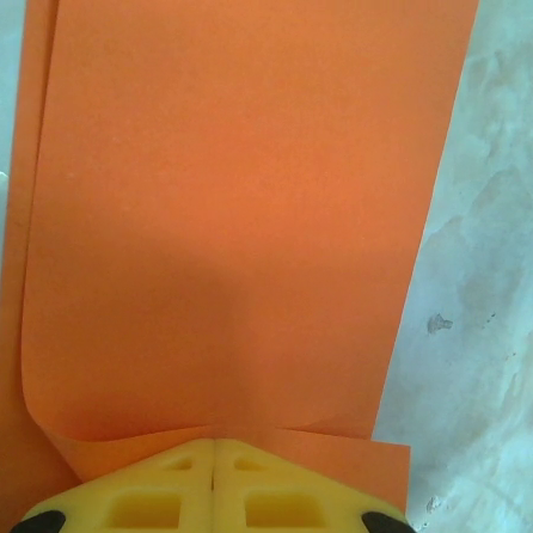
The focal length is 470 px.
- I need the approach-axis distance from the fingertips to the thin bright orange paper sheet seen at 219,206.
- 0.012 metres
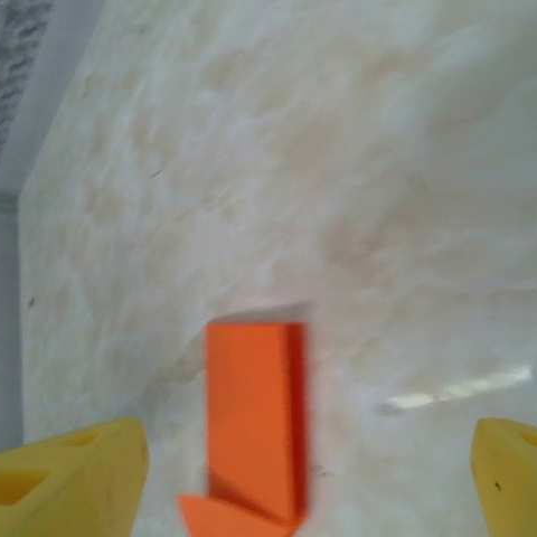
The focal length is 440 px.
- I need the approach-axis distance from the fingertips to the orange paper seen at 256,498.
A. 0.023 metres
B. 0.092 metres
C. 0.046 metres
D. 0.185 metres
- B
